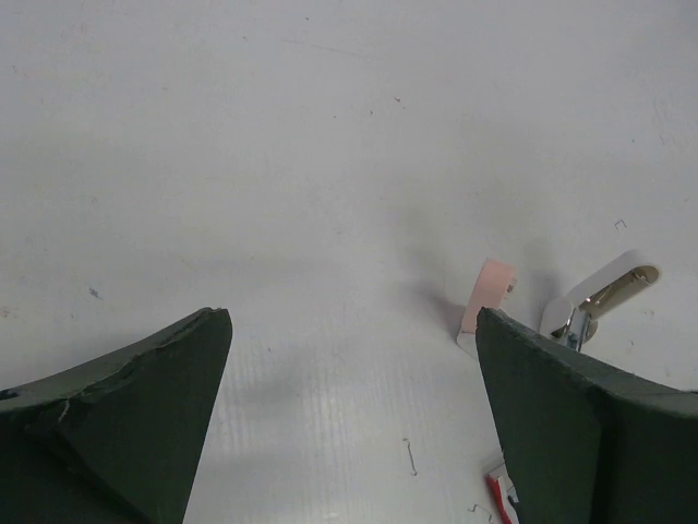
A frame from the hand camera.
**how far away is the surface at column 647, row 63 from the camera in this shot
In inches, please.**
18.9 inches

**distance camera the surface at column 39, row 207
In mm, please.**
206 millimetres

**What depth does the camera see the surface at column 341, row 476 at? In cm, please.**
22.3 centimetres

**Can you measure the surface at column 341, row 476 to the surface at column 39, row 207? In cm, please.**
20.3 centimetres

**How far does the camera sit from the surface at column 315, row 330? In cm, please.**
24.1 centimetres

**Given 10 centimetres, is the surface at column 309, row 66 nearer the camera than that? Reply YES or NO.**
NO

